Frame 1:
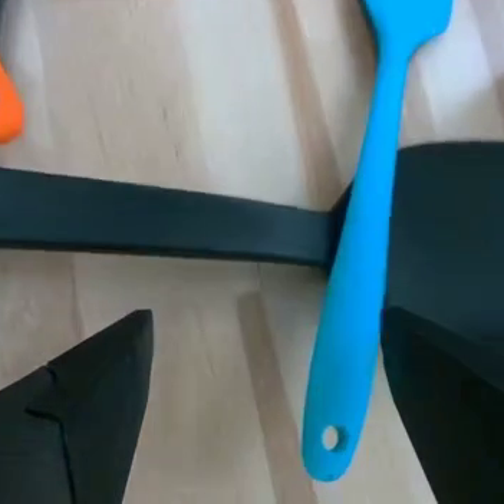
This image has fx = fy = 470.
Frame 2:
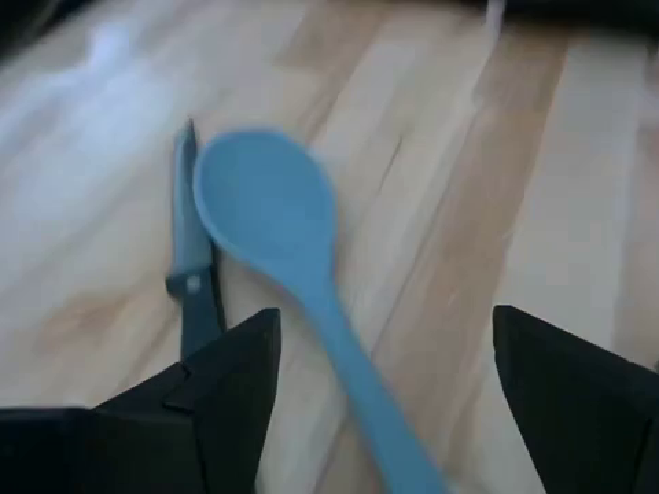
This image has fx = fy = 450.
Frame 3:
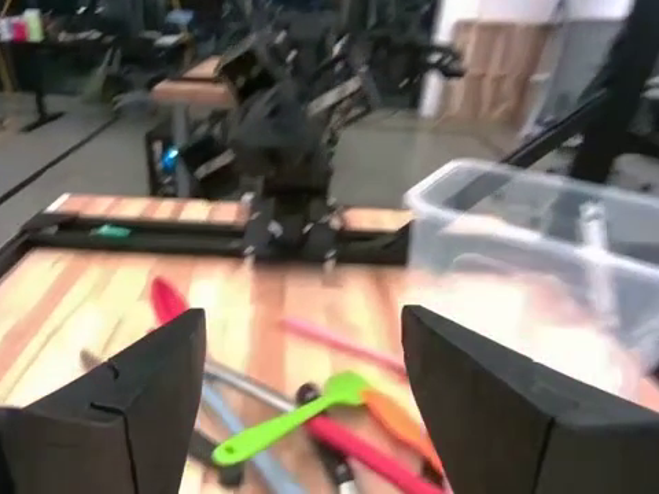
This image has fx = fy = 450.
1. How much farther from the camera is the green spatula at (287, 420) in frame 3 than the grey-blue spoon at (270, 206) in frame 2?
0.125 meters
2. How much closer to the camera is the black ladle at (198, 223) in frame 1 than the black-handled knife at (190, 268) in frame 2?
0.063 meters
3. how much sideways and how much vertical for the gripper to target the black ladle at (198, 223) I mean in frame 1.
Left 0.019 meters and up 0.021 meters
